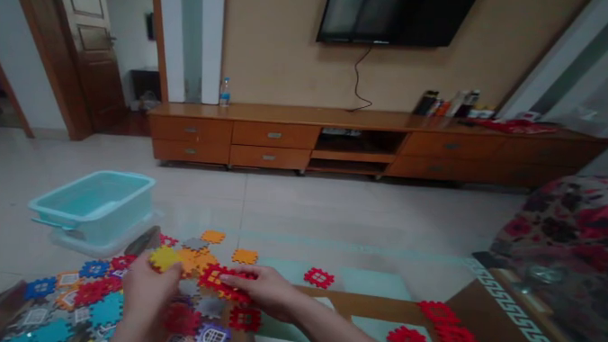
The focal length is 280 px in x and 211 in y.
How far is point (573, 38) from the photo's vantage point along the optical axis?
204.0 centimetres

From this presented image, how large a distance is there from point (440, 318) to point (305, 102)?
185.0 centimetres

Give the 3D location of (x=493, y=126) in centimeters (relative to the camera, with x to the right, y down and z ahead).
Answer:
(101.6, -29.4, 211.0)

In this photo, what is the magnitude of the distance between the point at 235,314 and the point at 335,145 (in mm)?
1826

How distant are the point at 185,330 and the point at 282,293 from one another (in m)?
0.195

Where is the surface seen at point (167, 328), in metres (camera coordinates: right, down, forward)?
(-0.204, 0.322, 0.348)

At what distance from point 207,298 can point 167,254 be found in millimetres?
146

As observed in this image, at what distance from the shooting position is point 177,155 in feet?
6.169

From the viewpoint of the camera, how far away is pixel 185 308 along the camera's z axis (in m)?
0.399

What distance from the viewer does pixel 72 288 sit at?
1.221 ft

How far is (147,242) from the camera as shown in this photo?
67.0 cm

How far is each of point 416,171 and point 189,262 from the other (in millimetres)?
1741

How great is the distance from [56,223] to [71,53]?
2.304 meters

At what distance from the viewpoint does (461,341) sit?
0.491 m

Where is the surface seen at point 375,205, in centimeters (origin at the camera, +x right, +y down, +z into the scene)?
(40.7, 28.7, 190.8)

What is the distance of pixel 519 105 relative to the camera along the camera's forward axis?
232.5cm

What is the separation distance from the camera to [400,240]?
170.3 centimetres

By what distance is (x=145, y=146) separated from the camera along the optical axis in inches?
102.28
